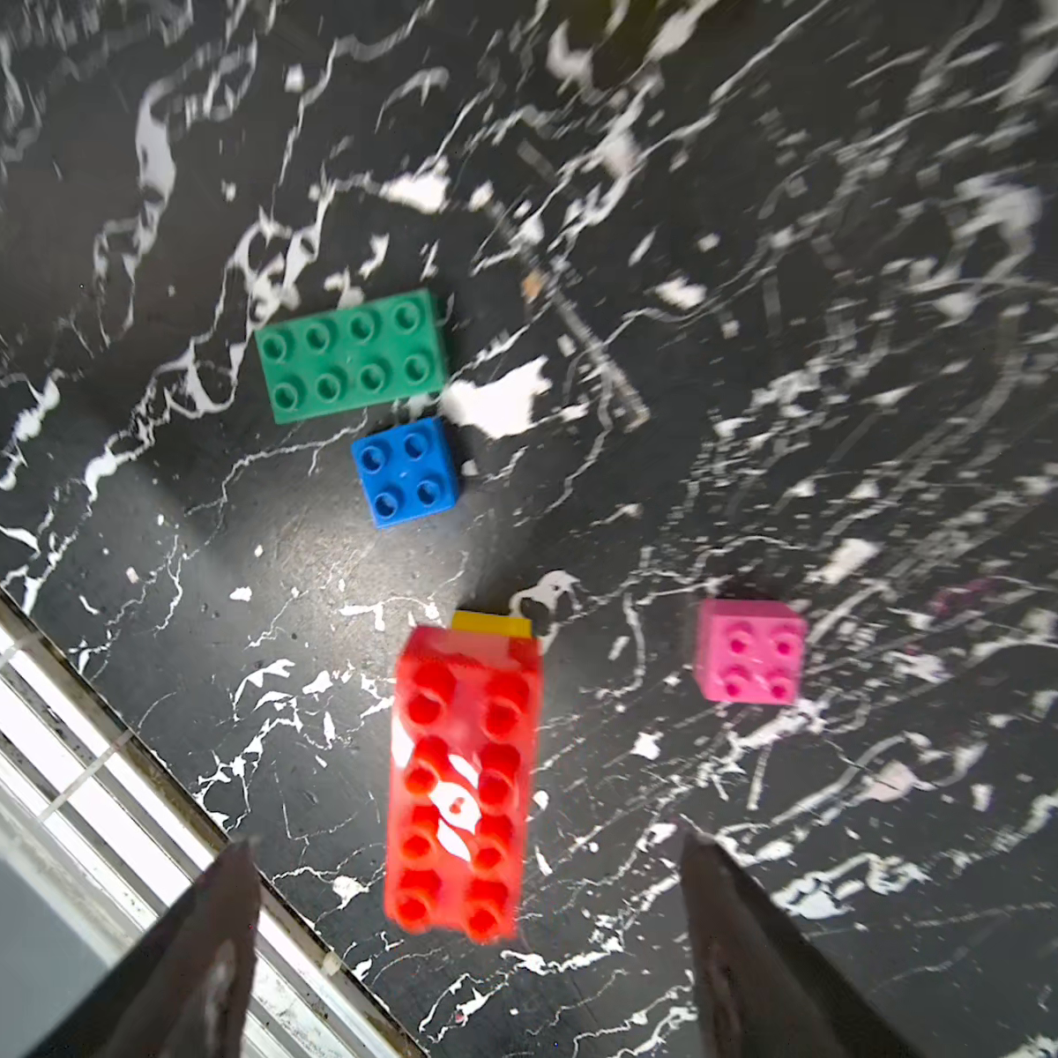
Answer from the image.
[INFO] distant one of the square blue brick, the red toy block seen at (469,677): The square blue brick.
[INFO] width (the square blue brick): 0.03 meters.
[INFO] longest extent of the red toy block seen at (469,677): 0.07 meters.
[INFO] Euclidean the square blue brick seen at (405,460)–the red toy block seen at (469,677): 0.11 meters.
